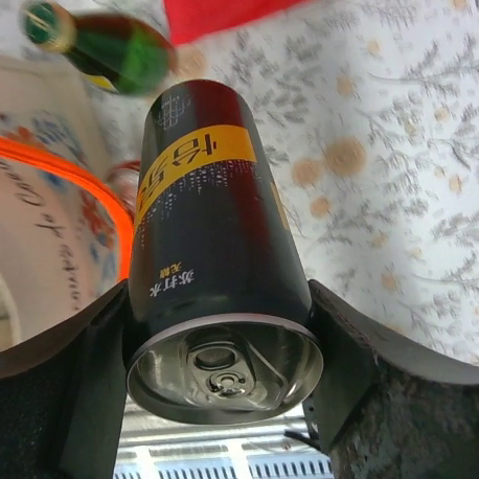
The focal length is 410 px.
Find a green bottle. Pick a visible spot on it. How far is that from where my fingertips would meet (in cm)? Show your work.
Where the fingertips would meet: at (221, 284), depth ≈ 14.9 cm
Green bottle: at (122, 55), depth ≈ 31.5 cm
Ahead = object depth - fingertip depth = 31.5 - 14.9 = 16.6 cm
Right of the fingertips ≈ -7.7 cm
Down from the fingertips ≈ -15.5 cm
Straight-line distance = √(ahead² + right² + down²) = √(16.6² + (-7.7)² + (-15.5)²) = 24.0 cm
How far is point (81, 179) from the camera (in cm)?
29.7
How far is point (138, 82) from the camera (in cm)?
34.7
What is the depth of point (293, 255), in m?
0.121
